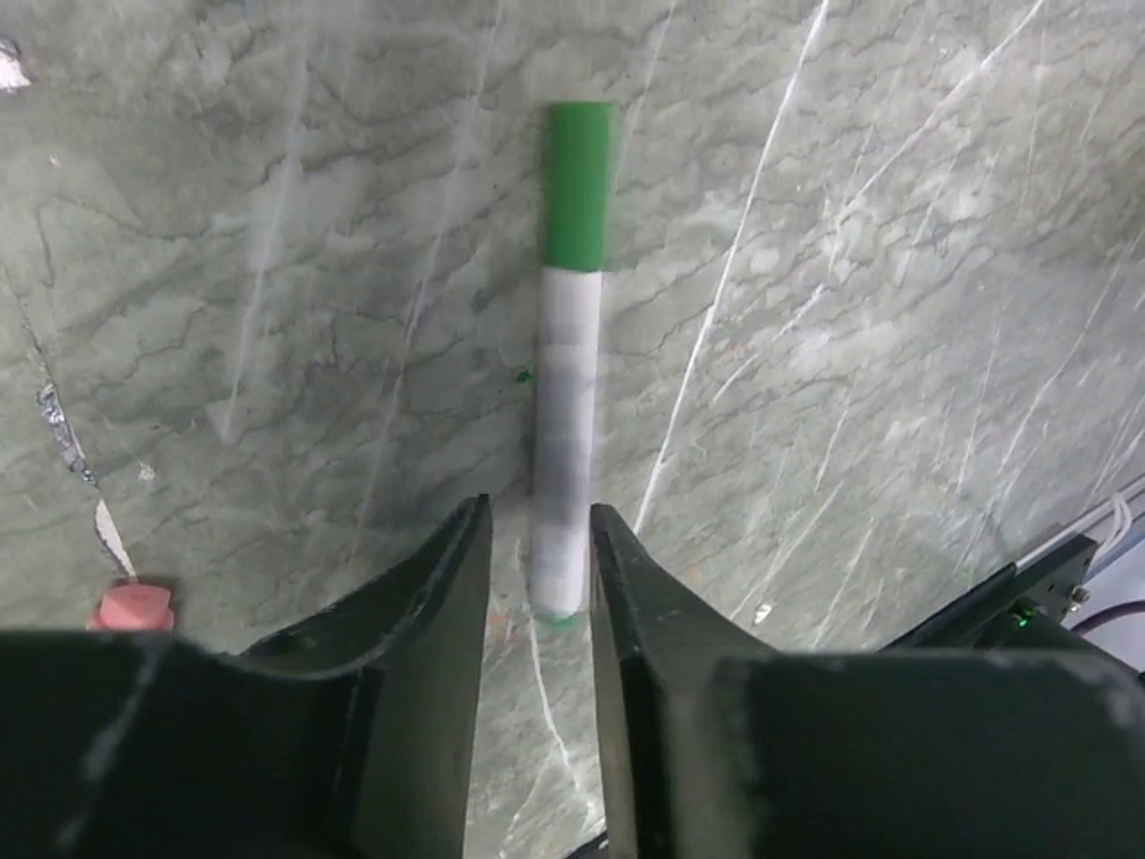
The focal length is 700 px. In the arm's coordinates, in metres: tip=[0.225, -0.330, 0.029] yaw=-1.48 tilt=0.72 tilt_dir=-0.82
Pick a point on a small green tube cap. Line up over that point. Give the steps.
Small green tube cap: pixel (578, 188)
Where the gripper would land: (502, 483)
Offset right in the picture ≈ 0.015 m
Offset up in the picture ≈ 0.065 m
Picture right, in the arm's axes = (cos(yaw), sin(yaw)) = (cos(-1.48), sin(-1.48)) = (0.091, -0.996)
Picture up, in the arm's axes = (-sin(yaw), cos(yaw)) = (0.996, 0.091)
Move = offset right · picture right + offset up · picture up = 0.015 · (0.091, -0.996) + 0.065 · (0.996, 0.091) = (0.066, -0.009) m
Target = tip + move = (0.225, -0.330) + (0.066, -0.009) = (0.291, -0.339) m
Length of the move = √(0.066² + (-0.009)²) = 0.067 m
Lined up before the move (within 0.02 m)? 0.067 ≥ 0.02, so no
